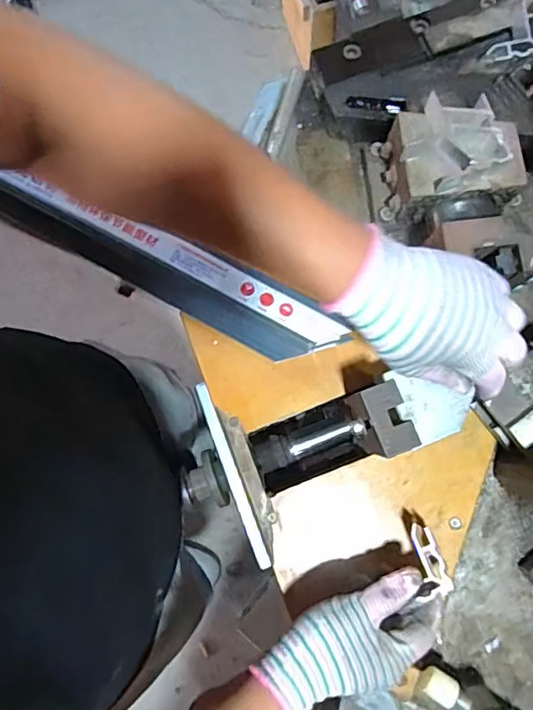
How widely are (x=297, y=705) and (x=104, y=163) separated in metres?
0.410

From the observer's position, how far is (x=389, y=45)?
54.8cm

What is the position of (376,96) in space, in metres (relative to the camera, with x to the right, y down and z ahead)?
(0.113, -0.265, 0.542)

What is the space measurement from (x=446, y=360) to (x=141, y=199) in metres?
0.221

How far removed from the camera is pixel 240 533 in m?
1.410

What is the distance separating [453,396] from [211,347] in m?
0.235

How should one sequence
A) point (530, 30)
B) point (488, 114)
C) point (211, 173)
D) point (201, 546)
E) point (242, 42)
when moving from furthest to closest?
point (242, 42)
point (201, 546)
point (530, 30)
point (488, 114)
point (211, 173)

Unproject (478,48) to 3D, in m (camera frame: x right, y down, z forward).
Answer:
(0.217, -0.314, 0.533)

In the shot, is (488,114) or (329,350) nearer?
(488,114)

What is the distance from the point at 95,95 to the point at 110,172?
4.2 cm

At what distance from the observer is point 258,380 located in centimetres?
55.6

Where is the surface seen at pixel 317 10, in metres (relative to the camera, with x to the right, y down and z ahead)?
(0.128, -0.849, 1.295)

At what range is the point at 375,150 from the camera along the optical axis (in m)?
0.541

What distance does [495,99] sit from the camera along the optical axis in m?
0.525

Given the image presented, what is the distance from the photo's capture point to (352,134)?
1.895 ft

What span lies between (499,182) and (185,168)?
0.308 m

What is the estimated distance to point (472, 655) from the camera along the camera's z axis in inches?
20.20

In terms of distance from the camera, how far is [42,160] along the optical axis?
312 millimetres

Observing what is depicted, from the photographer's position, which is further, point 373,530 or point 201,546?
point 201,546

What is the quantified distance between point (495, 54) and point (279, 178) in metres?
0.333

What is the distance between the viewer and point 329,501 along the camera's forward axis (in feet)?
1.764

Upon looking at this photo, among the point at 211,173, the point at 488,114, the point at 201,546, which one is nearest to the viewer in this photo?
the point at 211,173

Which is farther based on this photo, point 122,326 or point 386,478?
point 122,326
